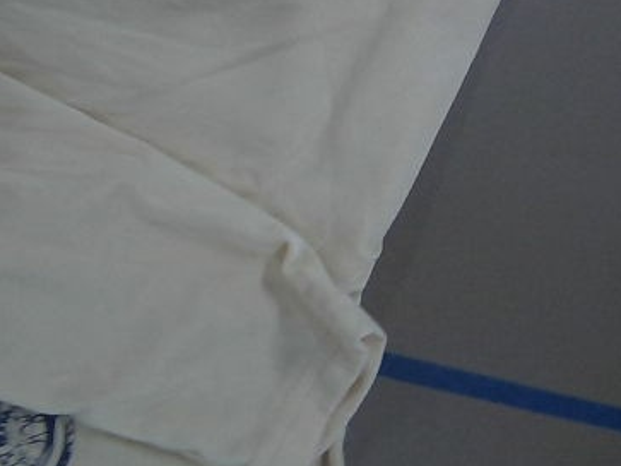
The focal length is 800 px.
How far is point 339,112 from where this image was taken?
30.4cm

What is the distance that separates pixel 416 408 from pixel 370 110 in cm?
11.9

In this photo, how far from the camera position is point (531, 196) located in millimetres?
324

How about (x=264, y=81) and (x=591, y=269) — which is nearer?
(x=264, y=81)

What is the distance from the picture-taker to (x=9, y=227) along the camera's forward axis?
0.919 feet

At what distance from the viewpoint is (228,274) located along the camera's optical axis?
29.9 cm

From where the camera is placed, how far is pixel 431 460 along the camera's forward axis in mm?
324

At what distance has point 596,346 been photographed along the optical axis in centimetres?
33.5

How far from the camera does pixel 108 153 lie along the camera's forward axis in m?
0.287

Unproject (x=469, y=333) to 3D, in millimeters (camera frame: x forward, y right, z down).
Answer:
(323, 64, 40)

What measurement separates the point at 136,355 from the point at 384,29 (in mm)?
154

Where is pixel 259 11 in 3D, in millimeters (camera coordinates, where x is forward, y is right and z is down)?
(294, -19, -83)

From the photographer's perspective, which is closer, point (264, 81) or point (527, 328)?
point (264, 81)

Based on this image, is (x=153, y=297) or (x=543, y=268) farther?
(x=543, y=268)

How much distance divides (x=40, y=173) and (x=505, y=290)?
18.5 cm

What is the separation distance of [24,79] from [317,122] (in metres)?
0.107

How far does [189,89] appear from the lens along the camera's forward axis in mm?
291

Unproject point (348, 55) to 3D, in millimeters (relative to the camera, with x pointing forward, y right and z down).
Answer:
(303, 14, -68)

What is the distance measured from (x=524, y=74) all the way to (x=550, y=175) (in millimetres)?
42

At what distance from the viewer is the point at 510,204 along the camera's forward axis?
32.2 centimetres

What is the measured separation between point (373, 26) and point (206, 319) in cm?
12.9
